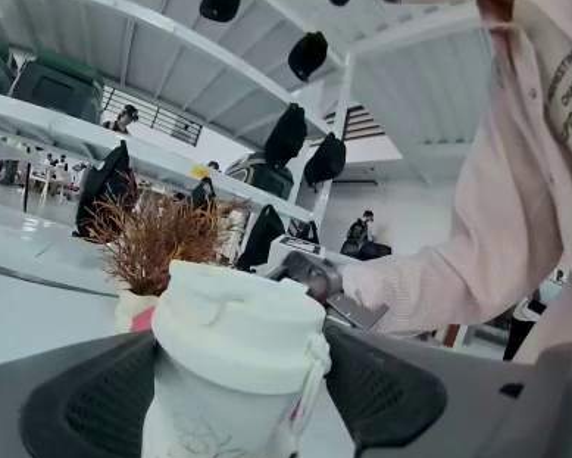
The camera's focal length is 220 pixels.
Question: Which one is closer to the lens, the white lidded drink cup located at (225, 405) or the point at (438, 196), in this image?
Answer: Looks like the white lidded drink cup located at (225, 405).

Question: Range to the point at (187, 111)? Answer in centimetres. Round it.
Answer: The depth is 107 centimetres.

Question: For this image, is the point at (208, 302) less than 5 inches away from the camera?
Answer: yes

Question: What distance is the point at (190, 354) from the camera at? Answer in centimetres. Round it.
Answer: Looks like 6 centimetres.

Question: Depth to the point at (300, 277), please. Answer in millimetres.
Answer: Estimated at 234 millimetres.

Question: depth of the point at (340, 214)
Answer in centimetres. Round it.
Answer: Roughly 511 centimetres.

